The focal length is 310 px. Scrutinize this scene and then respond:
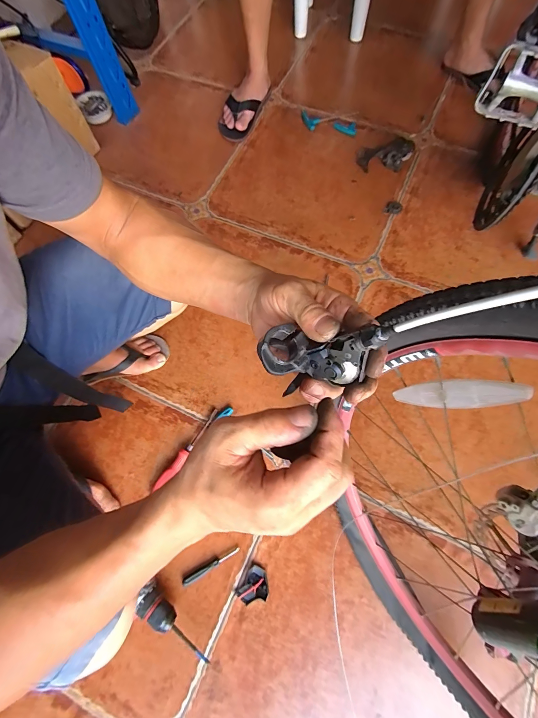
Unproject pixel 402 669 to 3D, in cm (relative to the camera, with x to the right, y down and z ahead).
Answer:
(22.0, 51.0, 51.5)

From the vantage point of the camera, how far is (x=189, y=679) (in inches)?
20.49

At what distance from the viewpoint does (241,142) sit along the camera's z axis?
35.67 inches

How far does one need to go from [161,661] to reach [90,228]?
677 mm

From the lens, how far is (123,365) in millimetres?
659

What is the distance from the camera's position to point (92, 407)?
1.913ft

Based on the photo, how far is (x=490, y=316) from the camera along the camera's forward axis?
9.06 inches

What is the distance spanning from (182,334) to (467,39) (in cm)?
116.3

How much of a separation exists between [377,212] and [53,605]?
36.92 inches

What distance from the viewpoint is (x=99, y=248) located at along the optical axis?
344 millimetres

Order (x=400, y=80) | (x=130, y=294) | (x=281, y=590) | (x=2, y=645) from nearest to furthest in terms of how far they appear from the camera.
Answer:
1. (x=2, y=645)
2. (x=130, y=294)
3. (x=281, y=590)
4. (x=400, y=80)

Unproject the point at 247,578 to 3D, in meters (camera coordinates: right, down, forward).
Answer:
(-0.039, 0.393, 0.561)

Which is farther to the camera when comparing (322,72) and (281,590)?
(322,72)

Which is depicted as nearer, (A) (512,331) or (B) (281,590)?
(A) (512,331)

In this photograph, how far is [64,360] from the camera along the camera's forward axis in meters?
0.459

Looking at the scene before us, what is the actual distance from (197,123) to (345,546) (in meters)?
1.163

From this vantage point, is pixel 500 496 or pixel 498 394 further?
pixel 500 496

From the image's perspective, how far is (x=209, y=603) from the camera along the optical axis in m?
0.558

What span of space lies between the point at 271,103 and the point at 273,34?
0.318 metres

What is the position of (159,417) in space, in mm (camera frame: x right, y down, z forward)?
(-234, 126, 670)

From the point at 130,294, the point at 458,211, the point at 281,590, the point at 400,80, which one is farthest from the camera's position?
the point at 400,80

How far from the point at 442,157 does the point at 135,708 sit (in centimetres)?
139.0

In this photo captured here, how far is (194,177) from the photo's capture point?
0.884 metres
